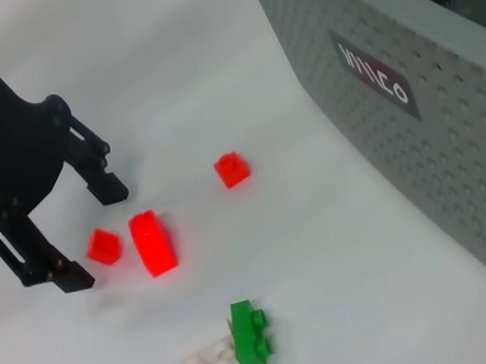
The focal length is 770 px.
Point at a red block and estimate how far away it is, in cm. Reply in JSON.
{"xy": [150, 236], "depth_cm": 41.7}
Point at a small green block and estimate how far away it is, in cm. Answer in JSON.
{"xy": [248, 322], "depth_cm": 35.5}
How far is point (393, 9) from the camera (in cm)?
23.1
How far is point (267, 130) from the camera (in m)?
0.46
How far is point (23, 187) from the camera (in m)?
0.38
